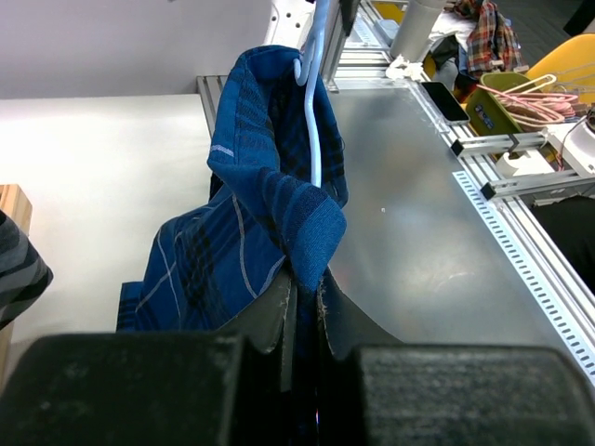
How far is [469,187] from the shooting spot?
29.19 inches

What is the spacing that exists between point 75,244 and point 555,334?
0.751 meters

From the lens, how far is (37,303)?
1.501ft

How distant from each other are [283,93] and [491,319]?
0.533 m

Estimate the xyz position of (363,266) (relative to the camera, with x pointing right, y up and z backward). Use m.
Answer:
(0.098, -0.069, -0.588)

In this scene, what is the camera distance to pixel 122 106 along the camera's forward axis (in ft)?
2.249

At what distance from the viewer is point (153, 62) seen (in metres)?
0.705

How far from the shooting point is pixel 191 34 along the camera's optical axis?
686mm

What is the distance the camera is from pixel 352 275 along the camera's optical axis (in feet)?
1.884

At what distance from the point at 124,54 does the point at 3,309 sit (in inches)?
20.99

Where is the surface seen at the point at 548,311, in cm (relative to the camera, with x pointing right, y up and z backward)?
(41.2, -14.8, -60.2)

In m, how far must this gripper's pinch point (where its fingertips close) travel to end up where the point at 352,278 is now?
0.434

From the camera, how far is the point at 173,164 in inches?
24.76

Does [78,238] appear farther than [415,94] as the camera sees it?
No

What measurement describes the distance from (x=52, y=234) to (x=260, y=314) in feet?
1.792

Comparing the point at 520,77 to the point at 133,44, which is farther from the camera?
the point at 520,77

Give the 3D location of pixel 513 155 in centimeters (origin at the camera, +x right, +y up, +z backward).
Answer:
(49.2, 15.8, -83.9)

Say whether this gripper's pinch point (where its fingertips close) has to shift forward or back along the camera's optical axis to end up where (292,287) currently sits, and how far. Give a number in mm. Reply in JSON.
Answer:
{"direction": "back", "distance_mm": 36}

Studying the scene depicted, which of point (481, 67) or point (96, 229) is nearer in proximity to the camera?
point (96, 229)

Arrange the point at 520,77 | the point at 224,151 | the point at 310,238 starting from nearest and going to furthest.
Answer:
1. the point at 310,238
2. the point at 224,151
3. the point at 520,77

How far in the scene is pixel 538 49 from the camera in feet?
9.667

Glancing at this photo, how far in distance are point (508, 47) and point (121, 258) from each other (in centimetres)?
210.9

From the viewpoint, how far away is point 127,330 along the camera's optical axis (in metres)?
0.453

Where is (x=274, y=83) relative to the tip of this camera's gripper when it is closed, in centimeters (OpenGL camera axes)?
(-1.7, 10.0, -5.9)

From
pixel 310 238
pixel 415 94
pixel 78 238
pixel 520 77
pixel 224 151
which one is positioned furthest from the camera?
pixel 520 77

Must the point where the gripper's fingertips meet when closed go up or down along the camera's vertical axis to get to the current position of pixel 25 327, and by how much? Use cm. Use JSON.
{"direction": "down", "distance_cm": 10.8}

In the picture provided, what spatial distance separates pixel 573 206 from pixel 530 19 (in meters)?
3.410
